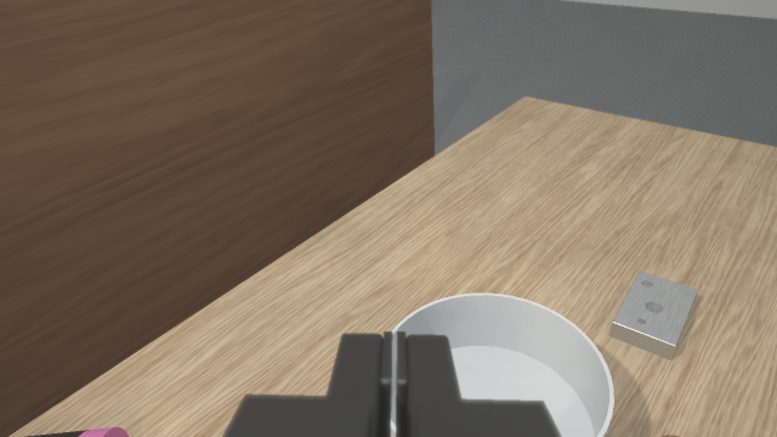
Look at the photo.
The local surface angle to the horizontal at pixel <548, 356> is 89°.
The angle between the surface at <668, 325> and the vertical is 90°.
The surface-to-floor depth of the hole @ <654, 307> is 0.5 cm.
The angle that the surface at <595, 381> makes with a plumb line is 0°.
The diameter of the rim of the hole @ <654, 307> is 1.2 cm.
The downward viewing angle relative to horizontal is 34°.
